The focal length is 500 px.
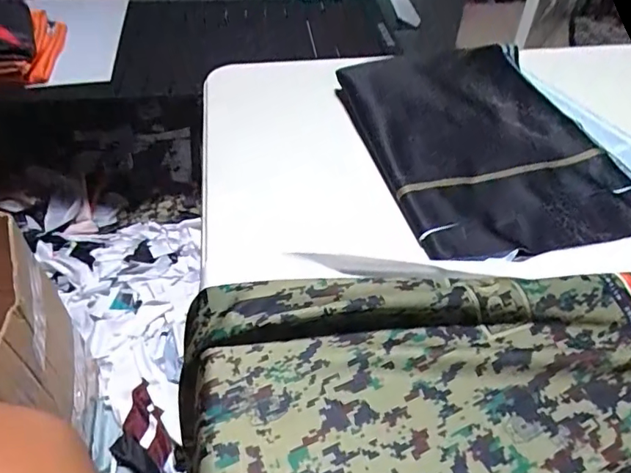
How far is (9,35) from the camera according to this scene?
1.087 meters

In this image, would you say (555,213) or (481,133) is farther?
(481,133)

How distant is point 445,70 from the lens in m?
0.506

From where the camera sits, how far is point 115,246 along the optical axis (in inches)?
51.72

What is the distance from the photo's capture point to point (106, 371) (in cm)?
105.5

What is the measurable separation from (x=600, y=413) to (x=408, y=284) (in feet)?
0.435

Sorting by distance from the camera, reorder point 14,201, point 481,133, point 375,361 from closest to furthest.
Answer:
point 375,361, point 481,133, point 14,201

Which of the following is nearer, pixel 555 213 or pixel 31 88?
pixel 555 213

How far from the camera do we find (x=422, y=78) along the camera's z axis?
0.478 metres

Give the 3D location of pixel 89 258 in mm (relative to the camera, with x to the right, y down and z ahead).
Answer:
(-585, 57, 1290)

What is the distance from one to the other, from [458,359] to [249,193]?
2.330ft

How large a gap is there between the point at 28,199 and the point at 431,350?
1371 millimetres

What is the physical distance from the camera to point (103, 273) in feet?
4.143

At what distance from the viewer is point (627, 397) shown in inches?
11.64

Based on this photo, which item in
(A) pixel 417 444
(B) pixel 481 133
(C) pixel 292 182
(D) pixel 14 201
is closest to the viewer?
(A) pixel 417 444

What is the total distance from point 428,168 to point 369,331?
0.169 metres

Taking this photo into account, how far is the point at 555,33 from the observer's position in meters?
2.451

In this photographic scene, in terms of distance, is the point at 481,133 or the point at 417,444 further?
the point at 481,133

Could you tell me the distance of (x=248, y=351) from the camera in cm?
30.3

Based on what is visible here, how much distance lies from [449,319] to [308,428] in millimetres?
115

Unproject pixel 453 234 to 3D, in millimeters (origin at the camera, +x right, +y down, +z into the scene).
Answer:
(103, -2, 369)

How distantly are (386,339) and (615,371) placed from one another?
139mm

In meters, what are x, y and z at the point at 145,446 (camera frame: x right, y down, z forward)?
(-0.329, 0.407, 0.965)
